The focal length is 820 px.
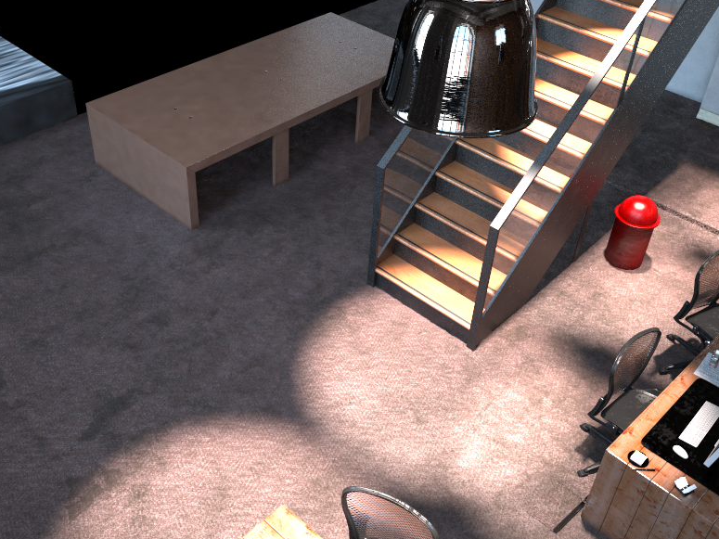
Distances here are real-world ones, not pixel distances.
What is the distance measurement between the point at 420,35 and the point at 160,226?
6.32 m

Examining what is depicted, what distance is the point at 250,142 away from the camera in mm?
8044

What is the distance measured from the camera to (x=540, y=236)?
6.94 metres

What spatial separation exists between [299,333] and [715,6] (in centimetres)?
479

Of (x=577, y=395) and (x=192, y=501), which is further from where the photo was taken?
(x=577, y=395)

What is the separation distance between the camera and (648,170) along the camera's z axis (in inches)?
368

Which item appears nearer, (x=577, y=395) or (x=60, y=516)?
(x=60, y=516)

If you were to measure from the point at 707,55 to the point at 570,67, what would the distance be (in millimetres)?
4139

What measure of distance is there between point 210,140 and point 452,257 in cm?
263

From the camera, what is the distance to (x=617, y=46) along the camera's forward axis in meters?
6.30

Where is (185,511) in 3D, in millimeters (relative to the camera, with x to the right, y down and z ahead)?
(-1186, 1644, 5601)

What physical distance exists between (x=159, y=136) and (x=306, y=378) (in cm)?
295

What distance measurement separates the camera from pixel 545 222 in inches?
271

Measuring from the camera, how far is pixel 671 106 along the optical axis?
10.6 meters

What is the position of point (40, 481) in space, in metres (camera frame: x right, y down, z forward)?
(-2.22, 1.48, 5.71)

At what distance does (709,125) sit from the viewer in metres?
10.2

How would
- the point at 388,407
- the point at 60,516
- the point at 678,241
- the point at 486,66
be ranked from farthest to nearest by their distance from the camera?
the point at 678,241, the point at 388,407, the point at 60,516, the point at 486,66

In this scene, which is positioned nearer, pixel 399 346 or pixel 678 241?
pixel 399 346

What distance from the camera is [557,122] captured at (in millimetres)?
7266

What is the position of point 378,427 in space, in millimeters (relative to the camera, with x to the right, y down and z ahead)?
(146, 1195, 6277)

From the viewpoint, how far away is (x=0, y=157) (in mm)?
8808

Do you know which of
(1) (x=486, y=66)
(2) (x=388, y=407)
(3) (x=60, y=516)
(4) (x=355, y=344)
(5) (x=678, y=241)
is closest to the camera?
(1) (x=486, y=66)

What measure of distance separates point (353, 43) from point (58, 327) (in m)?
5.00
